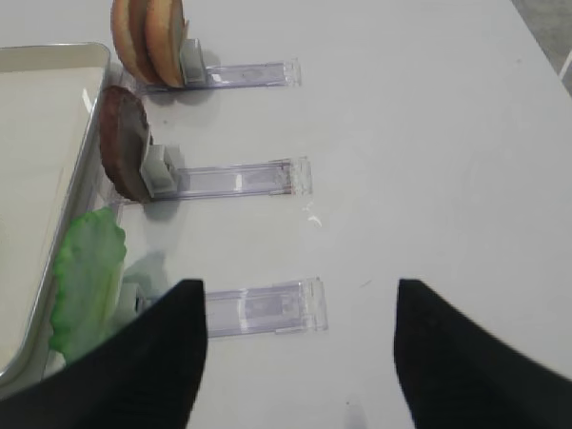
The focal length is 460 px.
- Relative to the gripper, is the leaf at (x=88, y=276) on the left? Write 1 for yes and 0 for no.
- 1
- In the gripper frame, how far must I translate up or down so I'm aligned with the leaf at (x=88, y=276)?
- 6.5 centimetres down
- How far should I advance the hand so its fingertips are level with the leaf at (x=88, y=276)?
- 13.4 centimetres
